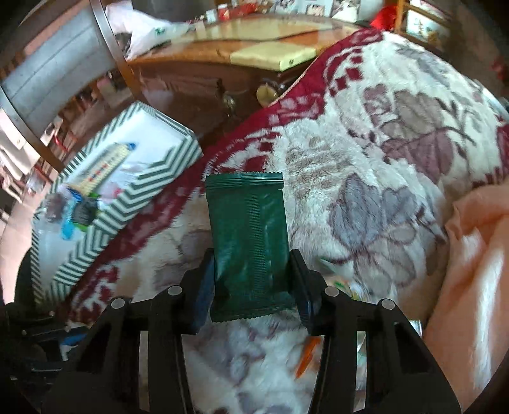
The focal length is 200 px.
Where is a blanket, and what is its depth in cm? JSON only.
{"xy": [380, 135], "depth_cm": 23.1}
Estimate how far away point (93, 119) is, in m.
1.438
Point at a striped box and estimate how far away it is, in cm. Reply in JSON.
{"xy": [140, 191], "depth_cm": 18.2}
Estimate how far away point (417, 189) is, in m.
0.183
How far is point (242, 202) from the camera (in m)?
0.123
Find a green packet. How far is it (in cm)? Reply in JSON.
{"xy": [246, 206], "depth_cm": 12.2}
